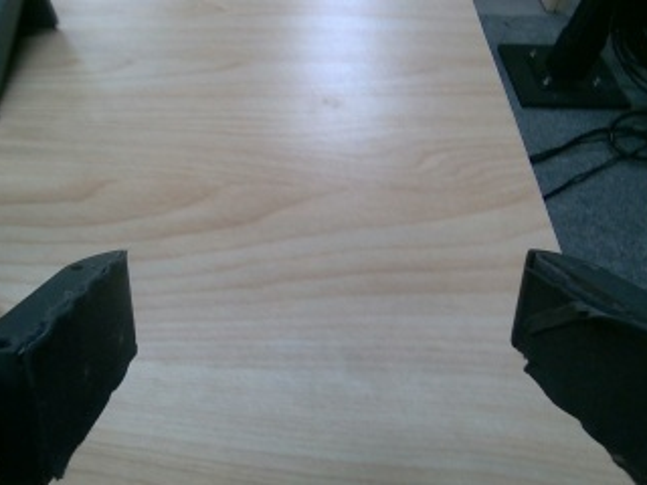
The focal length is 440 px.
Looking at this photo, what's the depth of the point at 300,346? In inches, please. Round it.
6 inches
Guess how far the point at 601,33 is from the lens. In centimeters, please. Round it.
129 centimeters
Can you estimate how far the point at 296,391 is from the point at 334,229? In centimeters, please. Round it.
7 centimeters
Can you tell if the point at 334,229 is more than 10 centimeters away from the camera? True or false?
True
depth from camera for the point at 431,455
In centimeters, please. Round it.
14 centimeters
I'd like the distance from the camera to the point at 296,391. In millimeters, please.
150 millimeters
